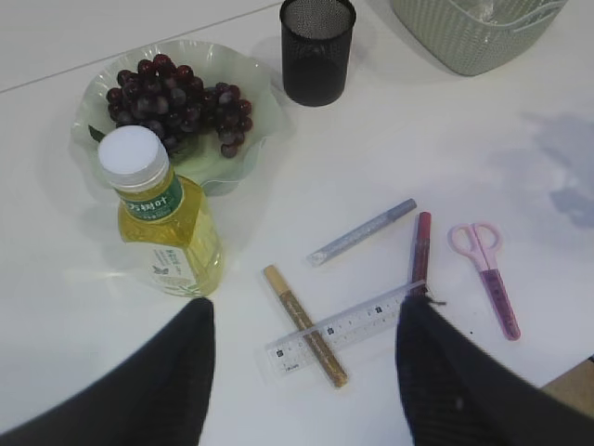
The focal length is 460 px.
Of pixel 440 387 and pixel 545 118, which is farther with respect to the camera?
pixel 545 118

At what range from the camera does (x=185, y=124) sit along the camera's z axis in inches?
19.11

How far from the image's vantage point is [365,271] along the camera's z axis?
0.46 m

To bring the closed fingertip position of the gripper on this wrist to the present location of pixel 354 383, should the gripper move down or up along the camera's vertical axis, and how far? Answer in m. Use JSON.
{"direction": "down", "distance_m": 0.126}

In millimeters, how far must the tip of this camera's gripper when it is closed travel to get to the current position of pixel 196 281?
303

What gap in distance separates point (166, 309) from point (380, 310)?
0.21 meters

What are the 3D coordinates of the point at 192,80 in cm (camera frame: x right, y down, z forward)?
(-11.2, -13.5, 48.8)

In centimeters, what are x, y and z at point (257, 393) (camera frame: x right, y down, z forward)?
(-3.6, 16.5, 40.7)

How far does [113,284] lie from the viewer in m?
0.46

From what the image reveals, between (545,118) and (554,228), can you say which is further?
(545,118)

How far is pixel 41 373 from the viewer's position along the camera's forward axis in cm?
41.5

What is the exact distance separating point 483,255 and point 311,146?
0.728 feet

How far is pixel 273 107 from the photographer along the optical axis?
0.50 meters

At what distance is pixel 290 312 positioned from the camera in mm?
438

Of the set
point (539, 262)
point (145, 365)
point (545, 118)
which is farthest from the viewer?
point (545, 118)

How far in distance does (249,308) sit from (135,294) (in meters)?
0.11

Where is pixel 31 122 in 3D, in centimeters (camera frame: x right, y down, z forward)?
(-32.0, -10.2, 55.3)

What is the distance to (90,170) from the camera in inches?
20.49

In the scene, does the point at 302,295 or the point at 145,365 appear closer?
the point at 145,365

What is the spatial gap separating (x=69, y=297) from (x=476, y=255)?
40.8 cm

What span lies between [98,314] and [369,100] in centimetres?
38.8

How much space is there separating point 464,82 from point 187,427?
22.77 inches

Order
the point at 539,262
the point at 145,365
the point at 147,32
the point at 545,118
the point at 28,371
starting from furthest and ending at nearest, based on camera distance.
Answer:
the point at 147,32
the point at 545,118
the point at 539,262
the point at 28,371
the point at 145,365

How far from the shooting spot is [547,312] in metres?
0.44

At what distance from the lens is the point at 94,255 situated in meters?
0.47

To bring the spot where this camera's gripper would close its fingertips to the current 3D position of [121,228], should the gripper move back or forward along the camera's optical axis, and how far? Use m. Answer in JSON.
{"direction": "forward", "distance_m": 0.223}

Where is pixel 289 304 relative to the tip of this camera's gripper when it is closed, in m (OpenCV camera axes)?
(-0.011, 0.062, 0.318)
